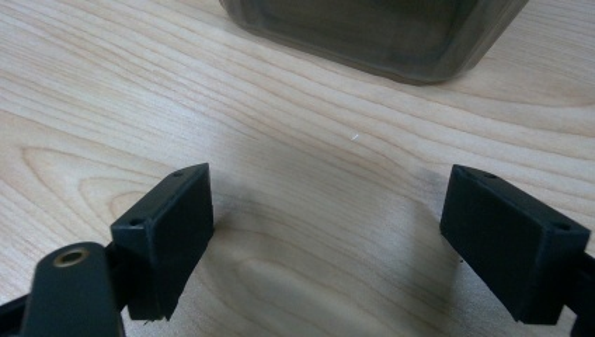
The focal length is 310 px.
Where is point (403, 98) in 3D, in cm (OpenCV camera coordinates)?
(4.5, -2.9, 12.8)

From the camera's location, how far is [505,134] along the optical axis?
0.393ft

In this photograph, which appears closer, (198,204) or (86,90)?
(198,204)

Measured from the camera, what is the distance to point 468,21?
0.099m

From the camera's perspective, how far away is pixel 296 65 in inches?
5.45

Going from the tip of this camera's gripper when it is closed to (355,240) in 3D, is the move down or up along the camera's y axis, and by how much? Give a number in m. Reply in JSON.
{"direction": "down", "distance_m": 0.017}

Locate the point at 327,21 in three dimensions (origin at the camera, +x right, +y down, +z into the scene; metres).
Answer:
(0.013, -0.062, 0.128)

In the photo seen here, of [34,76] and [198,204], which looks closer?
[198,204]

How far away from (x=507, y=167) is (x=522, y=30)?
0.083 metres

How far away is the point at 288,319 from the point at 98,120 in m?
0.108

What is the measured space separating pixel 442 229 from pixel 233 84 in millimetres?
100

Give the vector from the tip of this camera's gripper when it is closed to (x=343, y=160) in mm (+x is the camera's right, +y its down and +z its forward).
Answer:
(8, -9, 2)

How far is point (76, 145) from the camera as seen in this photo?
0.119 m

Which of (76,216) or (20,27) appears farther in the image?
(20,27)

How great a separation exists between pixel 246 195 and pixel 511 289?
3.13 inches

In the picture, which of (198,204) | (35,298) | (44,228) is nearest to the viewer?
(35,298)

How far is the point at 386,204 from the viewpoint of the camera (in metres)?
0.106

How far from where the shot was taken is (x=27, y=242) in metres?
0.101

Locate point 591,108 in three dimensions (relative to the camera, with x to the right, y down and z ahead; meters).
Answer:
(0.121, -0.024, 0.125)

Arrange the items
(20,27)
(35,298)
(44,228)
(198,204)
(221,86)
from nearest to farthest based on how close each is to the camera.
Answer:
(35,298) → (198,204) → (44,228) → (221,86) → (20,27)

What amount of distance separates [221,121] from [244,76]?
0.026m

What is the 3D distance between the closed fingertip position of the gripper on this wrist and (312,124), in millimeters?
27

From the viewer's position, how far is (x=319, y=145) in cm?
11.8

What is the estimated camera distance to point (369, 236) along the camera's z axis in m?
0.101

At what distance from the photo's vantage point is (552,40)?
144 millimetres

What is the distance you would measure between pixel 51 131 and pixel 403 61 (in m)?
0.148

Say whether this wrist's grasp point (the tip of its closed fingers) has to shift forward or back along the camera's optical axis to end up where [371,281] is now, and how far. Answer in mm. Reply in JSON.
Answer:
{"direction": "back", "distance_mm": 18}
